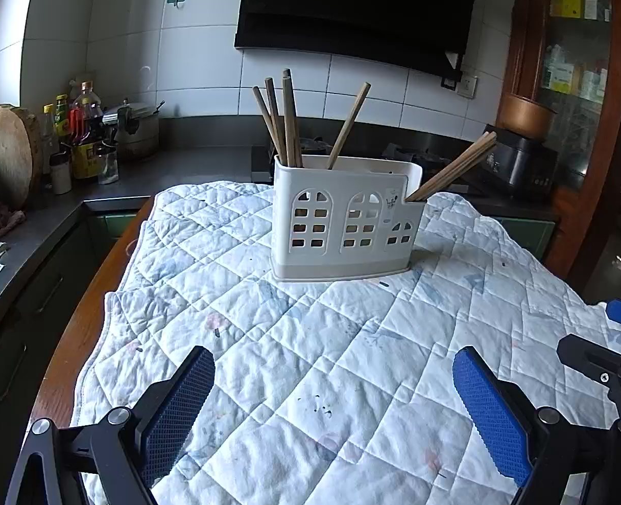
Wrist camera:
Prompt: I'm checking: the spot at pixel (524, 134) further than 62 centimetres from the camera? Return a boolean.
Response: True

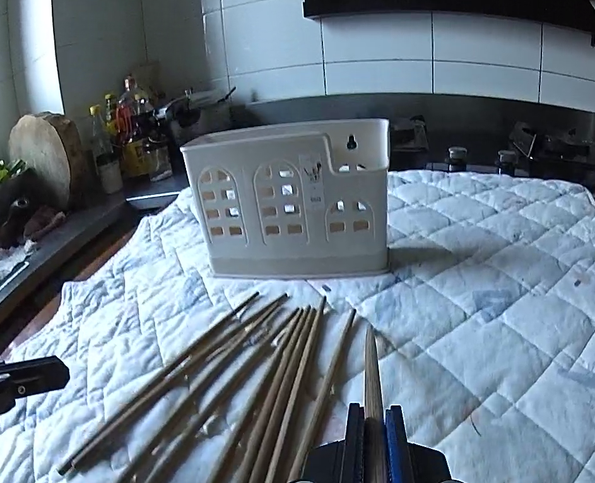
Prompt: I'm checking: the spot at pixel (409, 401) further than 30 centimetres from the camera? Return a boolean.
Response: False

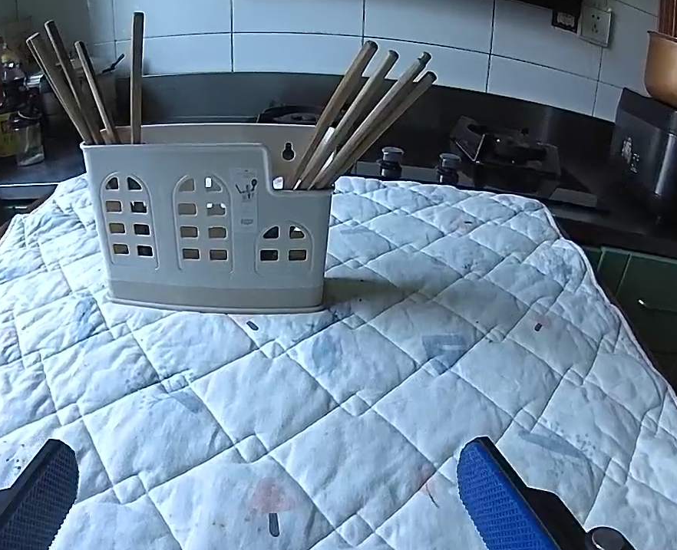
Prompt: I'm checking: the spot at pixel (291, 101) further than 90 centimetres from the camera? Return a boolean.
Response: True

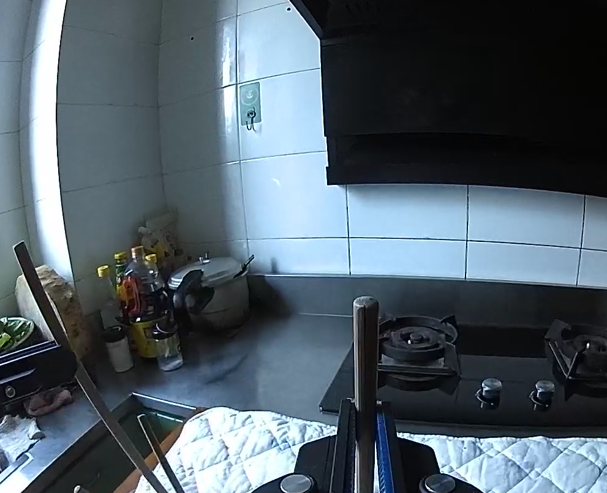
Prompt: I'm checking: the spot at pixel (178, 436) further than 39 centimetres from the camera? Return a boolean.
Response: True

